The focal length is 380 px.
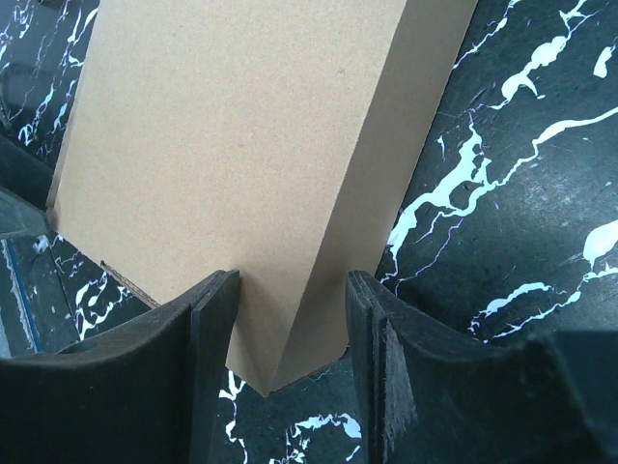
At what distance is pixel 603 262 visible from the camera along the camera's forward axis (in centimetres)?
13.8

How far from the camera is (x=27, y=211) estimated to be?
0.706 ft

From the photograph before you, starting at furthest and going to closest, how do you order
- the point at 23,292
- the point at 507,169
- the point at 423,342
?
1. the point at 23,292
2. the point at 507,169
3. the point at 423,342

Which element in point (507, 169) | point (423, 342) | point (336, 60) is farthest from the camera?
point (507, 169)

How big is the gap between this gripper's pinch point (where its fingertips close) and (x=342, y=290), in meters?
0.023

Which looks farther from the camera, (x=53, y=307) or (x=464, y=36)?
(x=53, y=307)

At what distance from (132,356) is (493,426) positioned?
0.056 metres

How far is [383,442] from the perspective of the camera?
0.318 feet

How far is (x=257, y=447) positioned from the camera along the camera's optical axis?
218mm

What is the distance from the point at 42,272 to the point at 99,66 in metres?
0.254

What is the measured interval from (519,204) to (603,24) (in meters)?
0.072

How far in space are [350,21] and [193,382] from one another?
121 millimetres

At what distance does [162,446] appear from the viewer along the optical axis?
0.077 m

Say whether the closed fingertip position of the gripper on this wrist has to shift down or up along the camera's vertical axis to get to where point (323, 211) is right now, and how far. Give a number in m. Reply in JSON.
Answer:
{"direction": "up", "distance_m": 0.025}

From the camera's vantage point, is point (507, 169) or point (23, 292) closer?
point (507, 169)

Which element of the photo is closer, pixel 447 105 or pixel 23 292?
pixel 447 105

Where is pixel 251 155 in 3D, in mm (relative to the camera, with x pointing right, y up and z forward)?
(-22, 31, 146)

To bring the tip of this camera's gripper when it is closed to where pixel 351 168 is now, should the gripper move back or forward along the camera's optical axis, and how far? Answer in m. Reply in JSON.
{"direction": "back", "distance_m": 0.022}

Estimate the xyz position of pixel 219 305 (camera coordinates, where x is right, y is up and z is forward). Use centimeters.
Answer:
(-2.9, -2.3, 12.3)

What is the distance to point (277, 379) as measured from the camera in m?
0.140

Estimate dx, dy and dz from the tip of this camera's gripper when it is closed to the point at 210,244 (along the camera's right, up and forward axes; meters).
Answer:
(-0.032, 0.013, 0.006)

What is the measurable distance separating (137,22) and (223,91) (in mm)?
76

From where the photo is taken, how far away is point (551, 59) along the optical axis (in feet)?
0.488

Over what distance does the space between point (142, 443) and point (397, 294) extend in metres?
0.131

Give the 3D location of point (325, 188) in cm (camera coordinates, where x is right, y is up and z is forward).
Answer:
(0.5, 1.6, 12.9)

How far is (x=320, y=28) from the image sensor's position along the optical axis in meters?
0.132

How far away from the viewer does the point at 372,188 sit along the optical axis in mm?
145
